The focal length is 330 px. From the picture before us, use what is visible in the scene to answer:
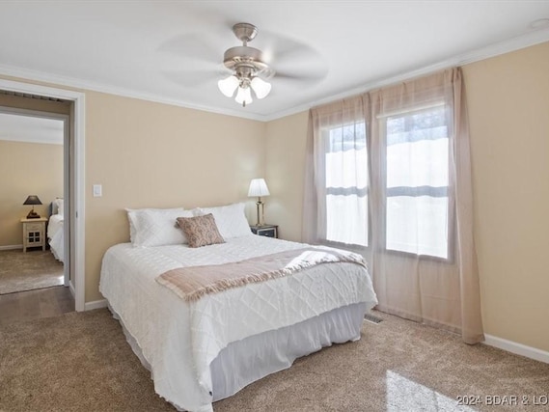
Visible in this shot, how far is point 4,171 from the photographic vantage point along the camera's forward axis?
21.7ft

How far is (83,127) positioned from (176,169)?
1030 mm

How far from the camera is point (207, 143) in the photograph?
4.26 metres

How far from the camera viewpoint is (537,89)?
7.42 feet

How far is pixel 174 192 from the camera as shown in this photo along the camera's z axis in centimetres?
399

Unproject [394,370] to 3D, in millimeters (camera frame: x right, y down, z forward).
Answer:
(815, 1121, 2186)

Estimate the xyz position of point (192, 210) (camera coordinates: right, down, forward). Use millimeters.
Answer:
(-937, 55, 3769)

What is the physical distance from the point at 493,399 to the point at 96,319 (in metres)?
3.26

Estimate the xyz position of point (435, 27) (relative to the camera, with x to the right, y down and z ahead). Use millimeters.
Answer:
(1119, -1238, 2220)

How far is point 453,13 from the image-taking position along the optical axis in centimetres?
205

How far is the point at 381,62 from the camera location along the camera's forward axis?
2.81 meters

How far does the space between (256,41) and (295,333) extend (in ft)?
7.03

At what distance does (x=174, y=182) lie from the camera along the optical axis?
3.99 m

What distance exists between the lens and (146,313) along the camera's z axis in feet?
6.94

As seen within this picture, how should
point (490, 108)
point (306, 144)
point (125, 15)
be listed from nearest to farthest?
point (125, 15)
point (490, 108)
point (306, 144)

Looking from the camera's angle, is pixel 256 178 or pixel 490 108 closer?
pixel 490 108

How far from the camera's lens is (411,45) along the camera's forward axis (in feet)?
8.17

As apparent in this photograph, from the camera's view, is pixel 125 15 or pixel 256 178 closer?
pixel 125 15

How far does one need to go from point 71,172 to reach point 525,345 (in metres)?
4.76

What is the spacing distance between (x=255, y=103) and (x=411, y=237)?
247cm

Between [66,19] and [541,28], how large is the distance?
3213mm

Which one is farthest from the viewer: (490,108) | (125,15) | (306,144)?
(306,144)

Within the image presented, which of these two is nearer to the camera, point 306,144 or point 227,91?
point 227,91
